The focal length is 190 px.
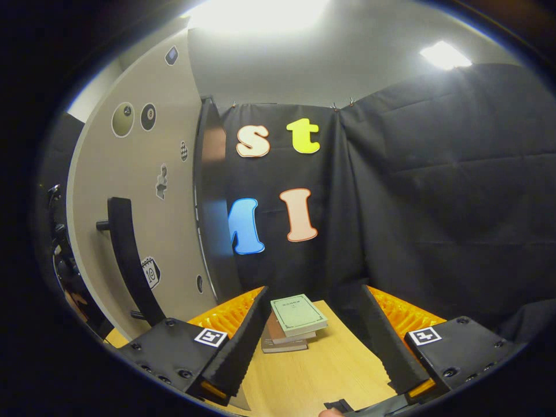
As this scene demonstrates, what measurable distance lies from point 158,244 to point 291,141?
2.898ft

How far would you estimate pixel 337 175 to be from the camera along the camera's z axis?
92.0cm

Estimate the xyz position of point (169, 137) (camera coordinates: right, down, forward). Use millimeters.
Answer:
(-192, -135, 258)

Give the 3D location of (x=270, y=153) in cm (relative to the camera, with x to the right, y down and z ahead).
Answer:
(-4.8, -31.7, 90.7)

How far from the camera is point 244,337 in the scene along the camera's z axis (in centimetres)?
7.8

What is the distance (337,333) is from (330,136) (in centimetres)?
110.7

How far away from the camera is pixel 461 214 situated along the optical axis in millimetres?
421

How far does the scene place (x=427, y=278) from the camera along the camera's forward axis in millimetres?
526

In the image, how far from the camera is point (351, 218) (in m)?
0.869

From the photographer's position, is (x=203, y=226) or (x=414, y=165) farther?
(x=414, y=165)

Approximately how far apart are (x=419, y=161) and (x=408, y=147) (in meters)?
0.094

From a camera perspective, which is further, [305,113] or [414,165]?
[305,113]

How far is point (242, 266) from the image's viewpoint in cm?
79.6

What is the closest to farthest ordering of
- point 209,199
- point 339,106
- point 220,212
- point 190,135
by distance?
point 190,135, point 209,199, point 220,212, point 339,106

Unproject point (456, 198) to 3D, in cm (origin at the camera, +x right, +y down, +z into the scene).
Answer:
(64.2, -5.0, 44.1)

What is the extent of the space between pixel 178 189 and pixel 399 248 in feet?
2.697

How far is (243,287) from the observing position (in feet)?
2.565

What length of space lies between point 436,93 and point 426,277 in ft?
3.095

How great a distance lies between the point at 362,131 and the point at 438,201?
0.571 metres

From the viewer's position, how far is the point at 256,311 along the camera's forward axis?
0.109 metres

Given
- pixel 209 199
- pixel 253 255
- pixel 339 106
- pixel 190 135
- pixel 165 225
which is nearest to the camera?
pixel 165 225

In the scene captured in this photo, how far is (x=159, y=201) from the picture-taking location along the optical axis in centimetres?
24.0
